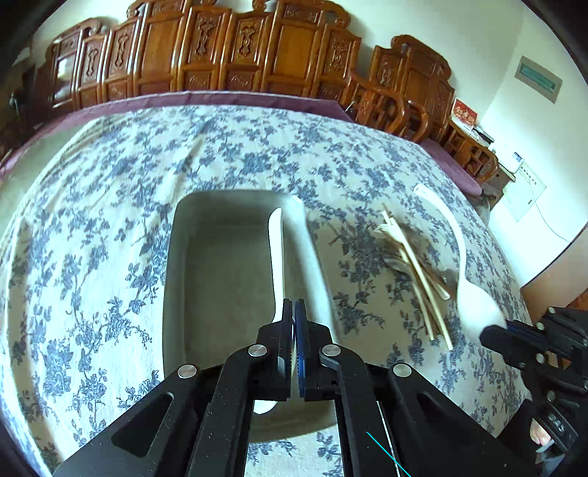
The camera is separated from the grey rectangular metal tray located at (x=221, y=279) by 207 mm.
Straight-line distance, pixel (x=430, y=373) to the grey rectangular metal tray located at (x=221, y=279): 249 mm.
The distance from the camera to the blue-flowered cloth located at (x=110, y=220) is 212 mm.
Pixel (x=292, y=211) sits 226 mm from the camera.
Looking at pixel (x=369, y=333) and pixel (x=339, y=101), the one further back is pixel (x=339, y=101).
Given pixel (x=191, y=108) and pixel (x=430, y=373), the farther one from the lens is pixel (x=191, y=108).
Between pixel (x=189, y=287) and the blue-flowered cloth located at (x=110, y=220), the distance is 151 mm.
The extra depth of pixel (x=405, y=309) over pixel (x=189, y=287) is 43 mm.
